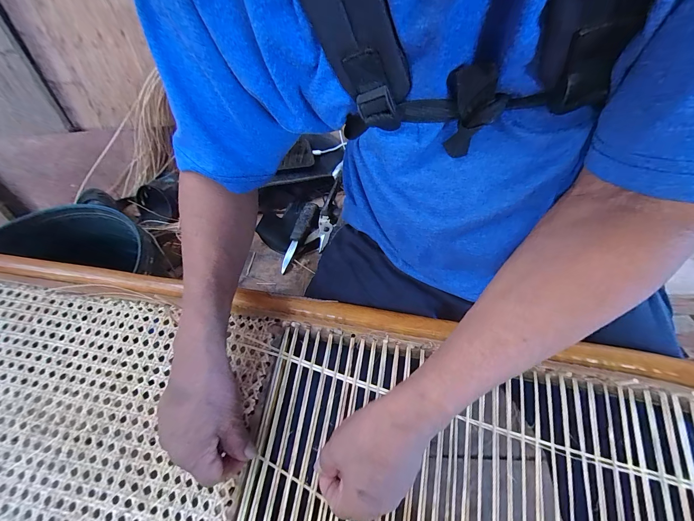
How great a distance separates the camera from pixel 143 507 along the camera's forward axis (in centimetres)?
28.1

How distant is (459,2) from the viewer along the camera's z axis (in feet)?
0.468

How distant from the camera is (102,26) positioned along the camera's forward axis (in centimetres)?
72.2

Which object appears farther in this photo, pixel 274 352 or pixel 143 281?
pixel 143 281

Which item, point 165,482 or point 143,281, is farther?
point 143,281

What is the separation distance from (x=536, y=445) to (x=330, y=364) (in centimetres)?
21.5

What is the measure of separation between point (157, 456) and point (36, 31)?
1.069m

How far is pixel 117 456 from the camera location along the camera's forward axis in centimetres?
29.9

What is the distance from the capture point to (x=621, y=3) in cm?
13.7

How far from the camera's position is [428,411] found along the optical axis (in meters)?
0.203

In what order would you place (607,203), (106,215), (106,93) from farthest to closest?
1. (106,93)
2. (106,215)
3. (607,203)

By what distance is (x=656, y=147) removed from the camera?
153mm

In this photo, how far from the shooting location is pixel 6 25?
730 mm

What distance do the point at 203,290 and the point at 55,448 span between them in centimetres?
23.7

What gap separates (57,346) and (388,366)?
38.8cm

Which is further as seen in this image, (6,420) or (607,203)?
(6,420)

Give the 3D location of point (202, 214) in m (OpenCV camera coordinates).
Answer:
(-0.147, -0.047, 0.301)

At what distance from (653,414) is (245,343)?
1.388ft

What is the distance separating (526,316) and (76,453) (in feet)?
1.435

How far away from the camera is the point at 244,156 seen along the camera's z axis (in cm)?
30.5

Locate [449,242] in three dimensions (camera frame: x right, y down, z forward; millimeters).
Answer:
(94, -17, 270)

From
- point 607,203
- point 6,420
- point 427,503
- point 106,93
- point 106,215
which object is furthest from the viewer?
point 106,93

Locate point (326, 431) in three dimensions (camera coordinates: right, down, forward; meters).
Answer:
(-0.021, 0.174, 0.300)
